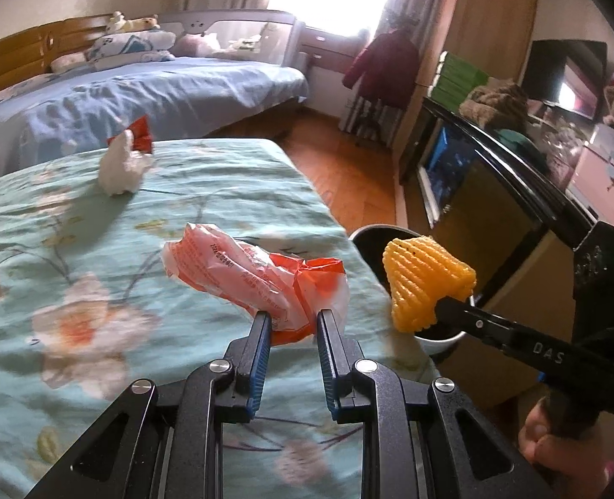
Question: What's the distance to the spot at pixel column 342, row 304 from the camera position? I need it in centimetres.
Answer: 12.7

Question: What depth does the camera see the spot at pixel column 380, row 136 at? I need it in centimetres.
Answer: 228.7

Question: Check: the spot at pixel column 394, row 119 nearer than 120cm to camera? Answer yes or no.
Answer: no

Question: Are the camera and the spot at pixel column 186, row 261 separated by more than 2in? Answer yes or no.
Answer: yes

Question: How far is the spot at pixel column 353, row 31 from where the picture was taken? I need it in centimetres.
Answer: 182.0

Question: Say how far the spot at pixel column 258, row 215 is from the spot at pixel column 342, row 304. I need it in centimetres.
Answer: 16.7

